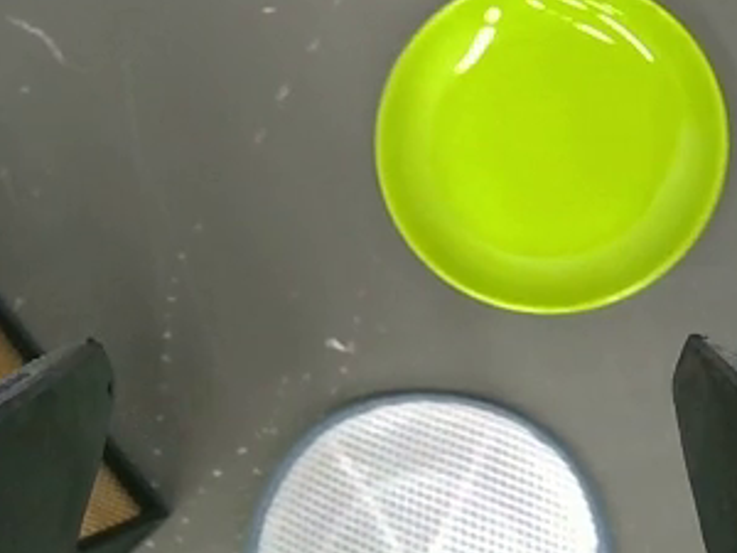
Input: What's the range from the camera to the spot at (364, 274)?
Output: Its depth is about 44.4 cm.
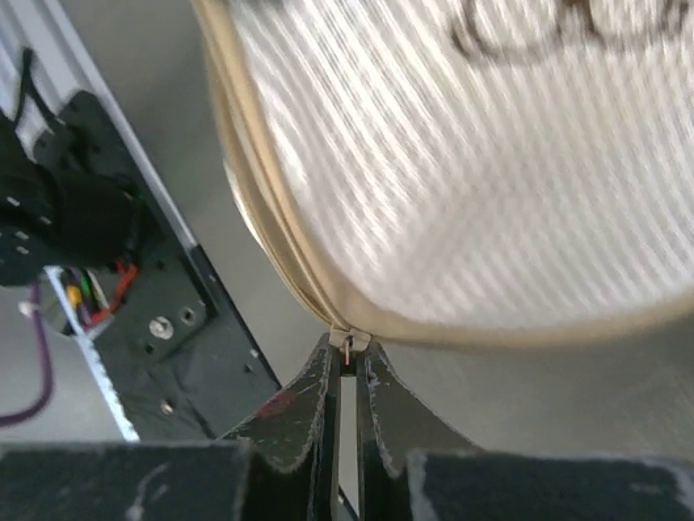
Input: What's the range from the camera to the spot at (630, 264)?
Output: Its depth is about 12.0 cm.
